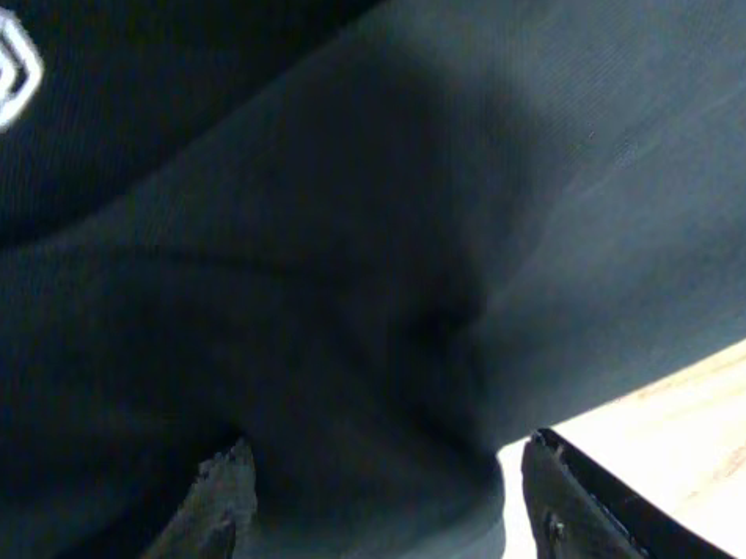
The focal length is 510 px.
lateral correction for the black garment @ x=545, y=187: Right
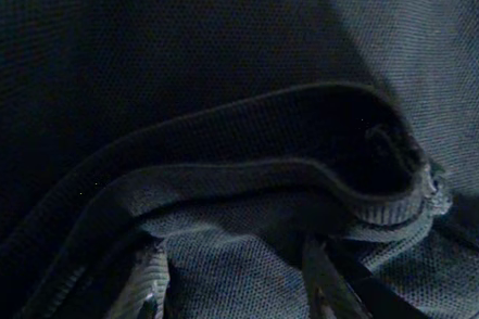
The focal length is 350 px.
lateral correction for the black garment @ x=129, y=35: Left
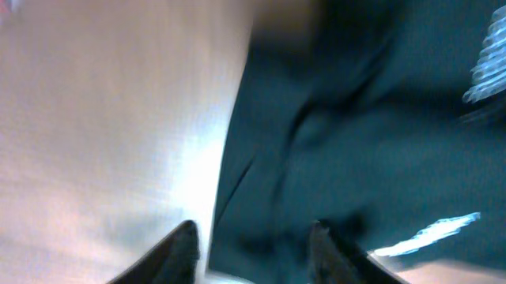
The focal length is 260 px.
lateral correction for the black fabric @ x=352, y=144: Right
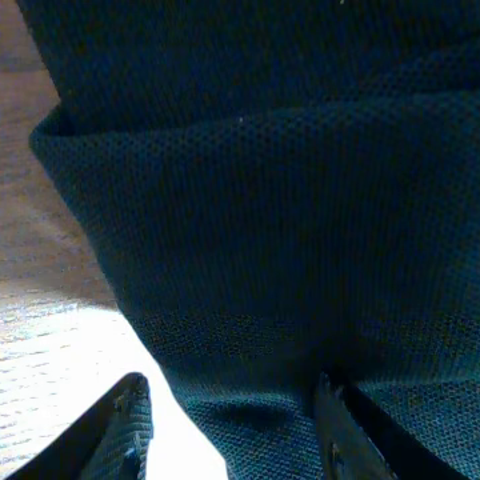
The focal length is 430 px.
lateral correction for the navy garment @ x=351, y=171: Right
